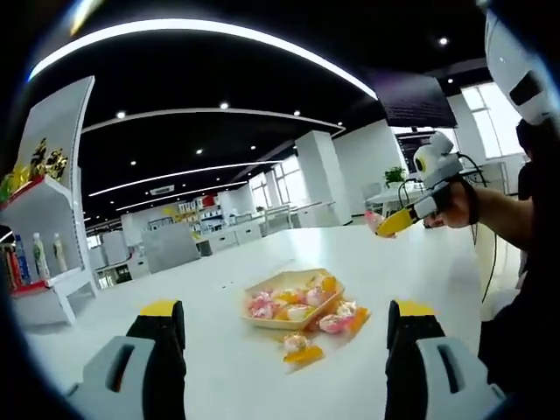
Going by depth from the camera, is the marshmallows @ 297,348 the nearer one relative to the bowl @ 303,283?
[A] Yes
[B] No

A

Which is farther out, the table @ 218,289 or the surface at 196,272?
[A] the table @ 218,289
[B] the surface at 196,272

B

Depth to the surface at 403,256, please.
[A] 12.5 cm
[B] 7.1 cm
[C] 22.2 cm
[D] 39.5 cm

D

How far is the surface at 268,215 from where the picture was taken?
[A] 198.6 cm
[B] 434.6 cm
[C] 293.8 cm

C

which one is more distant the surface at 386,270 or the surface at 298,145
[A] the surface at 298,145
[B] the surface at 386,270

A

